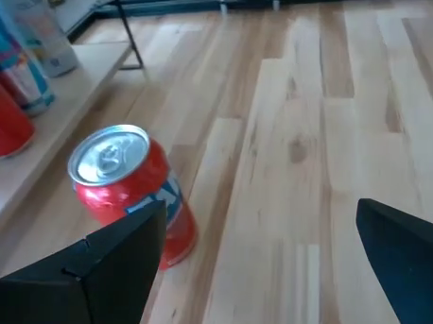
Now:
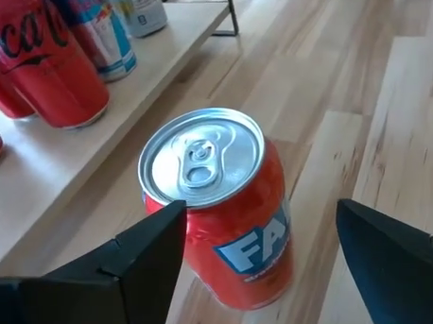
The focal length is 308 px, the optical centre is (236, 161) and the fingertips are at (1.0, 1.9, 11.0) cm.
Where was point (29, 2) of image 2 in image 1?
out of view
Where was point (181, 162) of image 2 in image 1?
[97, 160]
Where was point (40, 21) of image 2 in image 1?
out of view
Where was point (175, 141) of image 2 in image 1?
[92, 149]
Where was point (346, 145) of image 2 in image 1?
[230, 141]
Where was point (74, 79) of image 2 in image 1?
[2, 117]
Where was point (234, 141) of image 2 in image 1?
[132, 143]
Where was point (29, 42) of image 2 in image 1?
out of view
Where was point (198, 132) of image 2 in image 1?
[108, 142]
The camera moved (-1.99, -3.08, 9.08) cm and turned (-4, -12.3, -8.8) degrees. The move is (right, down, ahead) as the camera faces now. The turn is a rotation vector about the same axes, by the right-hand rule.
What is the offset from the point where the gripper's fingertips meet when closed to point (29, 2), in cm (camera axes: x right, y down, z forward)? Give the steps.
In image 1: out of view, so can't triangulate
Depth: about 21.9 cm
Right of the camera: about -14.9 cm
Down from the camera: about -11.5 cm
From the fingertips = (right, down, depth) - fingertips = (-14.9, -11.5, 21.9) - (1.0, 1.9, 11.0) = (-15.9, -13.4, 10.9) cm
Would closing now pinch that exact spot? no
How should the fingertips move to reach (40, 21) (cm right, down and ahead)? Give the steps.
In image 1: out of view, so can't triangulate
Depth: about 22.6 cm
Right of the camera: about -14.6 cm
Down from the camera: about -10.5 cm
From the fingertips = (right, down, depth) - fingertips = (-14.6, -10.5, 22.6) - (1.0, 1.9, 11.0) = (-15.6, -12.4, 11.6) cm
Would closing now pinch that exact spot? no
